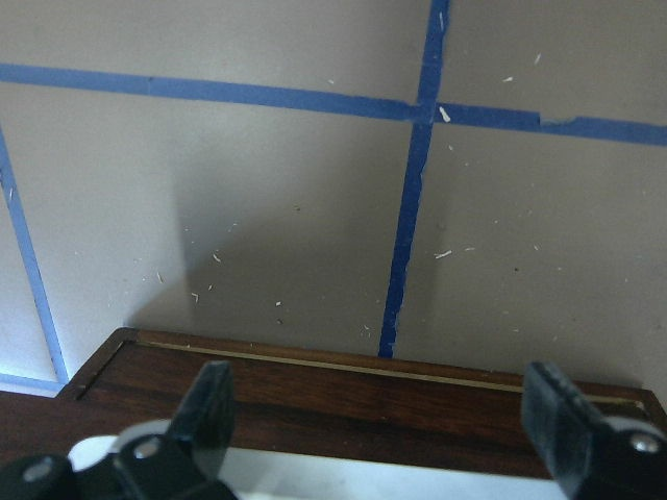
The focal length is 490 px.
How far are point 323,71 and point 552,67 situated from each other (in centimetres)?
10.7

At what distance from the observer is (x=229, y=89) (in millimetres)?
248

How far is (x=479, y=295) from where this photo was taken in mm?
286

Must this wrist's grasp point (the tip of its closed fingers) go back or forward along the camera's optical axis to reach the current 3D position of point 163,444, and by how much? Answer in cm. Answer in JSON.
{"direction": "back", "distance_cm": 6.0}

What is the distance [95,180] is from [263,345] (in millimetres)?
144

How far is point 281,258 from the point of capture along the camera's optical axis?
0.293m

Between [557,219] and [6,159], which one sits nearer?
[557,219]

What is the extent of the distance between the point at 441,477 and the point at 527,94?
17.3 cm

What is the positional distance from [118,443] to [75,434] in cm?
19.1

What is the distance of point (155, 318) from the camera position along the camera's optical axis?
12.96 inches

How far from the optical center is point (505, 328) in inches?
11.61

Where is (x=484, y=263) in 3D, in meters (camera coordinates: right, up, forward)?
(0.080, -0.008, 0.275)

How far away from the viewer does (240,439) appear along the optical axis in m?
0.258

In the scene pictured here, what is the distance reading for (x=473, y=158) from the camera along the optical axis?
0.248 m

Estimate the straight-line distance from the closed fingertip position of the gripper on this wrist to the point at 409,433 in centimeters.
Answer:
12.8

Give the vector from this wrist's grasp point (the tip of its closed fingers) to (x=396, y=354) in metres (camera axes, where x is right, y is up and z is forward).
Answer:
(0.024, -0.030, 0.157)

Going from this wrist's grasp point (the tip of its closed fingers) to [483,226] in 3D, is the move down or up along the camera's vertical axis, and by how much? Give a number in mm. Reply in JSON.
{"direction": "up", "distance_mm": 51}

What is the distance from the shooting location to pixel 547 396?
0.402 ft

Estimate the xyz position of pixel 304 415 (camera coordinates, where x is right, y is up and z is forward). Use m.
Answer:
(-0.021, -0.094, 0.276)

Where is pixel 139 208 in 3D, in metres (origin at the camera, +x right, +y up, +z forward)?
(-0.121, 0.024, 0.290)

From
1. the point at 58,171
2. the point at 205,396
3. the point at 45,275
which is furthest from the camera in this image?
the point at 45,275

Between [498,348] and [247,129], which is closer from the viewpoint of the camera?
[247,129]

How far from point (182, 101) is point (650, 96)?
22.7 cm

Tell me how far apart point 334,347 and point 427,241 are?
9.9cm

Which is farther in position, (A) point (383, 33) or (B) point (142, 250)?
(B) point (142, 250)

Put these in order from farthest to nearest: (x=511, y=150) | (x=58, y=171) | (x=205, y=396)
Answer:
(x=58, y=171)
(x=511, y=150)
(x=205, y=396)

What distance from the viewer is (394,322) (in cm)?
30.4
